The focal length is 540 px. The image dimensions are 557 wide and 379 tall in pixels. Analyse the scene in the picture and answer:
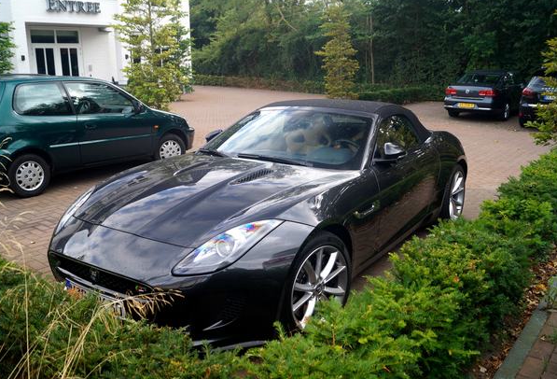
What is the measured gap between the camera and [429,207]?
5752mm

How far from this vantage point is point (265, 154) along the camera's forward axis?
4.87 meters

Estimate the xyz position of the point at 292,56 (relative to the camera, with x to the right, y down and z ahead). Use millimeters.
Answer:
(883, -8382, 33976)

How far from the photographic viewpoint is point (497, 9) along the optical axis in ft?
68.2

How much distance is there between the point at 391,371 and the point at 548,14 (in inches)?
795

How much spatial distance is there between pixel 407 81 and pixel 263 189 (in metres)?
25.7

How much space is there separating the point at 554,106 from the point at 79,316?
25.3 ft

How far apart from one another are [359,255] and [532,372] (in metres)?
1.46

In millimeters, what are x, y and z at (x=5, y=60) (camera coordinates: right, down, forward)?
(-9625, -4550, 19053)

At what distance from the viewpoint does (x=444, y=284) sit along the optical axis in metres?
3.24

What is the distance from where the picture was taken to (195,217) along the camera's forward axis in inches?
142

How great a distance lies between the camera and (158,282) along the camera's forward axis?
3.14 metres

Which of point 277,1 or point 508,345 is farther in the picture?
point 277,1

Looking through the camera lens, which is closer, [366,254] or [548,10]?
[366,254]

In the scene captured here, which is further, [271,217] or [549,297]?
[549,297]

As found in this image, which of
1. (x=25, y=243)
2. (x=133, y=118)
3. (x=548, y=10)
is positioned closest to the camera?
(x=25, y=243)

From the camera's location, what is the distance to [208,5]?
125 ft

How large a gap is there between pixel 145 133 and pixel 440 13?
795 inches

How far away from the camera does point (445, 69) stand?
26.4 m

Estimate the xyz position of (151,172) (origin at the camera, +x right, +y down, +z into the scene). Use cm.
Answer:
(-110, -15, 468)

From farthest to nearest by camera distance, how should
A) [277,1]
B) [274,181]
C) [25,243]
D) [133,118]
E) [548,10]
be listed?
[277,1] → [548,10] → [133,118] → [25,243] → [274,181]

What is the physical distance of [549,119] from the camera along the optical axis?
799cm

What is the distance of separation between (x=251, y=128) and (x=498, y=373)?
3.11m
